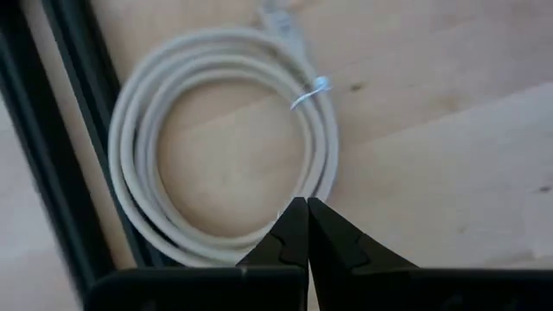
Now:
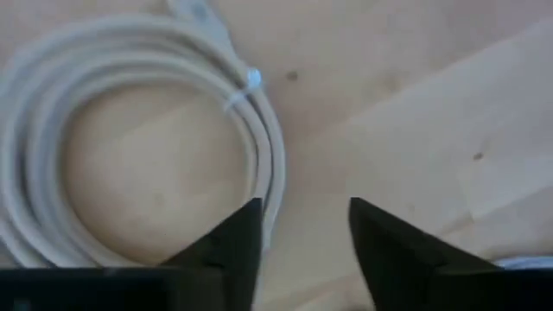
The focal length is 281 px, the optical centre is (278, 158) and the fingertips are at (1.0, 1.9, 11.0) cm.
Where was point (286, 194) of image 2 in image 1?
[333, 193]
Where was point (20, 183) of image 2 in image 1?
[132, 153]
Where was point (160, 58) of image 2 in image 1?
[246, 60]
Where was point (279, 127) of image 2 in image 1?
[336, 129]
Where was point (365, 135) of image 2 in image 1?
[420, 148]
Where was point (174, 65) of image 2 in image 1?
[256, 66]
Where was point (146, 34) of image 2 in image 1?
[239, 41]
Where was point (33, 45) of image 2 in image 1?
[163, 43]
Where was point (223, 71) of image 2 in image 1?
[295, 74]
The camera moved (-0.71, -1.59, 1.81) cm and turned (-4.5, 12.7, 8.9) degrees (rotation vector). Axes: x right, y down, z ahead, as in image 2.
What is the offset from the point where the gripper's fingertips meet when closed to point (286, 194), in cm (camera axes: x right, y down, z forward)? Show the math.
Same point in image 1: (333, 193)
Lens distortion: small
Without the rotation = (333, 193) rotated by (4.5, -12.7, -8.9) degrees = (273, 166)
Disparity in y = 166 - 194 = -28 px
Pixels from centre = 166 - 158 = 8 px
Depth = (focal length · move down - pixels from centre · move ahead) / disparity = (281 · (-1.59) - 8 · 1.81) / (-28) = (-446.79 - 14.48) / (-28) = -461.27 / (-28) = 16.5 cm
Right of the camera = (x - centre x) · depth / focal length = (286 - 278) · 16.5 / 281 = 0.5 cm
Down from the camera = (y - centre y) · depth / focal length = (194 - 158) · 16.5 / 281 = 2.1 cm
From the fingertips = (right, down, depth) - fingertips = (0.5, 2.1, 16.5) - (1.0, 1.9, 11.0) = (-0.5, 0.2, 5.5) cm
Between the fingers? no
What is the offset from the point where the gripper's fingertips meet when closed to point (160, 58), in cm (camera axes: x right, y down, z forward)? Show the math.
Same point in image 1: (246, 60)
Lens distortion: small
Without the rotation = (246, 60) rotated by (4.5, -12.7, -8.9) degrees = (160, 40)
Disparity in y = 40 - 58 = -18 px
Pixels from centre = 40 - 158 = -118 px
Depth = (focal length · move down - pixels from centre · move ahead) / disparity = (281 · (-1.59) - (-118) · 1.81) / (-18) = (-446.79 - (-213.58)) / (-18) = -233.21 / (-18) = 13.0 cm
Right of the camera = (x - centre x) · depth / focal length = (160 - 278) · 13.0 / 281 = -5.5 cm
Down from the camera = (y - centre y) · depth / focal length = (58 - 158) · 13.0 / 281 = -4.6 cm
From the fingertips = (right, down, depth) - fingertips = (-5.5, -4.6, 13.0) - (1.0, 1.9, 11.0) = (-6.5, -6.5, 2.0) cm
Between the fingers? no
